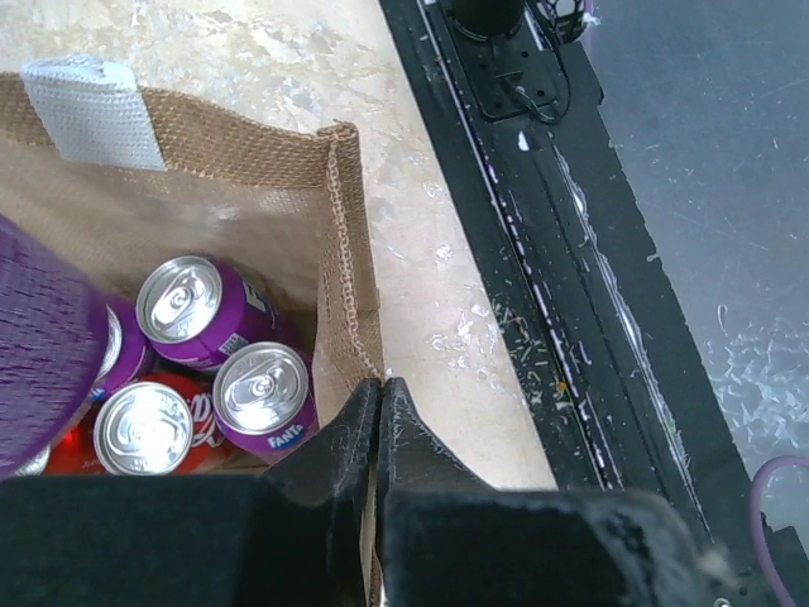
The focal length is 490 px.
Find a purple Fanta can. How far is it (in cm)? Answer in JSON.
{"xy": [200, 312], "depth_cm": 27.7}
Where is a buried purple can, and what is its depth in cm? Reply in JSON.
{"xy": [266, 411], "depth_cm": 27.0}
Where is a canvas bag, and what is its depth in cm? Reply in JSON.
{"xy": [130, 177], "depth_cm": 19.2}
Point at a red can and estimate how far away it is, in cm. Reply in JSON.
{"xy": [211, 449], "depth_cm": 28.8}
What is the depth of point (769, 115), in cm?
44.2
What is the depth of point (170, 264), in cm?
28.0
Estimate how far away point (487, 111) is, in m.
0.435
